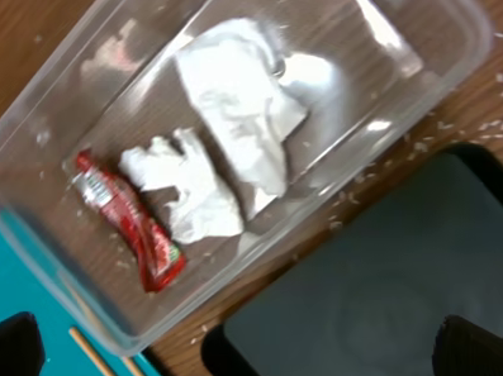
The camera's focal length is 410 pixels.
the red wrapper at (x=105, y=189) forward separation from the gripper tips along the approach axis:
0.247m
lateral correction for the red wrapper at (x=105, y=189):
left
